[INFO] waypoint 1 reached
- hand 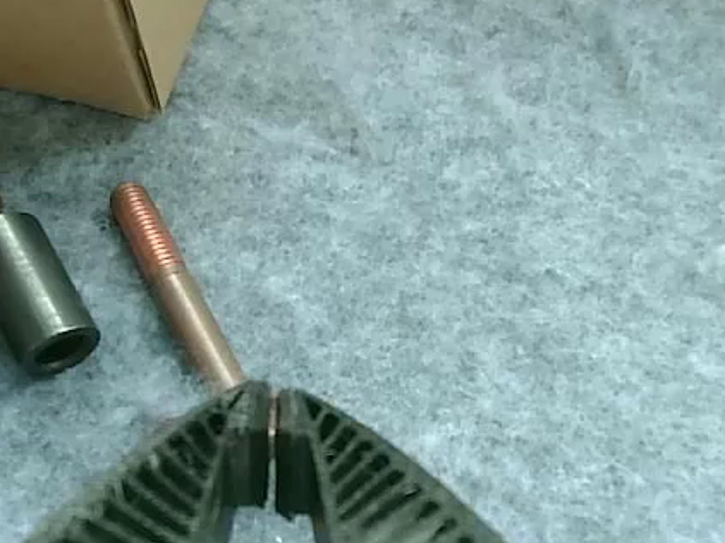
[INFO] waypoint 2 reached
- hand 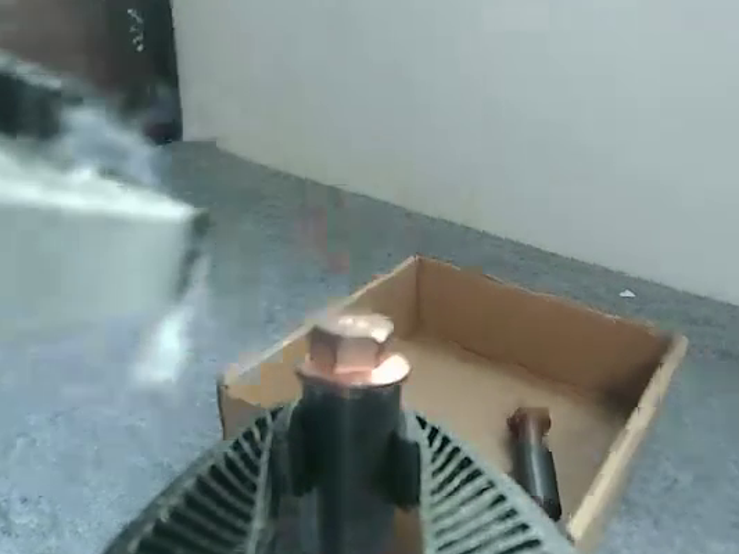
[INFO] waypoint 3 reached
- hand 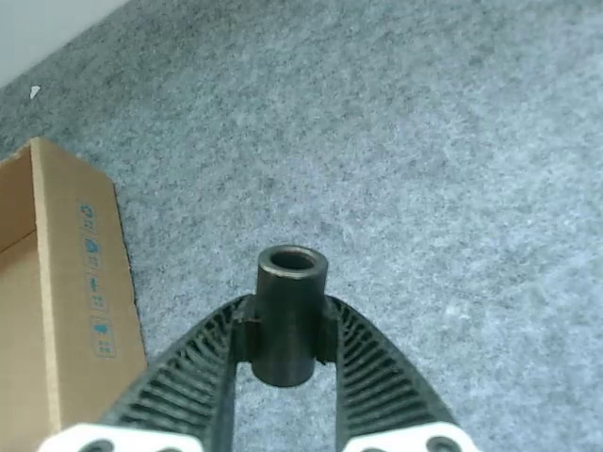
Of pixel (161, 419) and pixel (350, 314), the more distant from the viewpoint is pixel (350, 314).
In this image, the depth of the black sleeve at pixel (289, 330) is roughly 11.1 cm.
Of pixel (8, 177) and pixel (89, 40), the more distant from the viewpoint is pixel (89, 40).
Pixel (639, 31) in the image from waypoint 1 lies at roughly 21.8 cm from the camera.
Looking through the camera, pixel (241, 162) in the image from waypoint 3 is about 23.1 cm away.
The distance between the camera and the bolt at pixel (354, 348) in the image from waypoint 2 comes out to 10.8 cm.
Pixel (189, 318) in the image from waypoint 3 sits 20.9 cm from the camera.
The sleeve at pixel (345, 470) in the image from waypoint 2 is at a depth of 11.3 cm.
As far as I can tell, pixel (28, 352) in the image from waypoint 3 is 23.9 cm from the camera.
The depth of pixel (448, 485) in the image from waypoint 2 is 9.8 cm.
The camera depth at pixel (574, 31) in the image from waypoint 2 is 42.9 cm.
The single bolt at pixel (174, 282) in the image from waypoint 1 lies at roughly 17.3 cm from the camera.
